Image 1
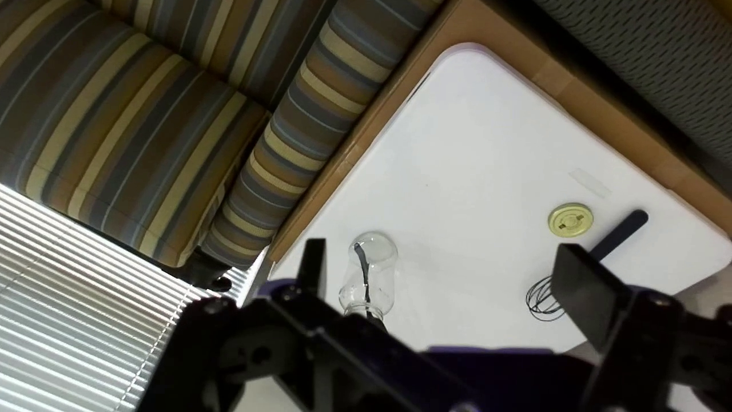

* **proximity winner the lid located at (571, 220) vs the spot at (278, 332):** spot at (278, 332)
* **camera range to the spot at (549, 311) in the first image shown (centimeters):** 82.0
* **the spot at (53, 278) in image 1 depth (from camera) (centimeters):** 119.4
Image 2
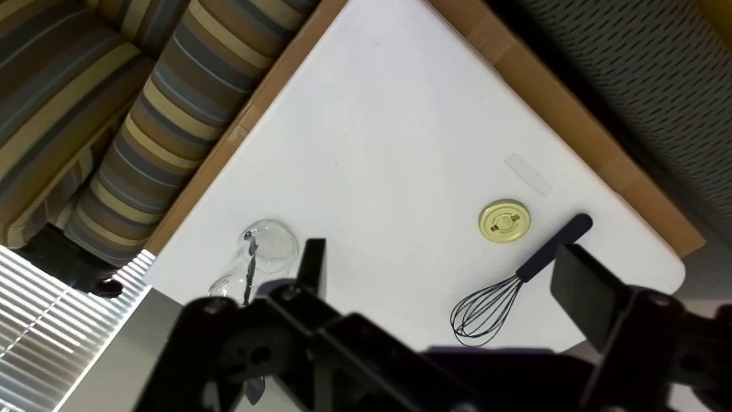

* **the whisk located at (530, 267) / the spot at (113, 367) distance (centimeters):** 98.2
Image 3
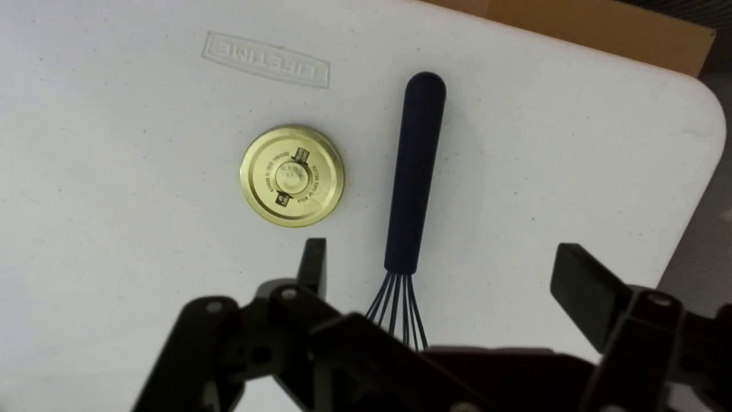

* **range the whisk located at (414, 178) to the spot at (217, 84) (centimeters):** 13.4
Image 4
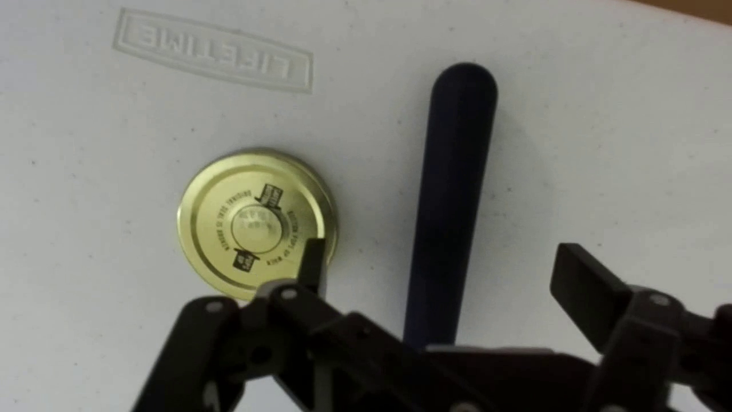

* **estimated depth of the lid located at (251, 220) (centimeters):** 17.2
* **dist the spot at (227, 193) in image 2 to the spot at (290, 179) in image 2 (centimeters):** 9.7
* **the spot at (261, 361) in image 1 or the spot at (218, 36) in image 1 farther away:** spot at (218, 36) in image 1
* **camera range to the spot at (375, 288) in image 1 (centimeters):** 71.5
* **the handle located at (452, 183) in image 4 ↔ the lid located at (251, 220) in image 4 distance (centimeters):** 8.2
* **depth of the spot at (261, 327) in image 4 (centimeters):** 10.9
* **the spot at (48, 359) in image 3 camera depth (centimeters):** 31.0
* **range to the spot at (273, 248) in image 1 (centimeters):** 90.3
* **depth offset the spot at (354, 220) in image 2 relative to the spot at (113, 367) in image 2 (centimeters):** -40.1
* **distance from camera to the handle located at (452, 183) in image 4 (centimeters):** 15.7
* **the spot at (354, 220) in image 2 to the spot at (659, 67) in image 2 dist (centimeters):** 42.9
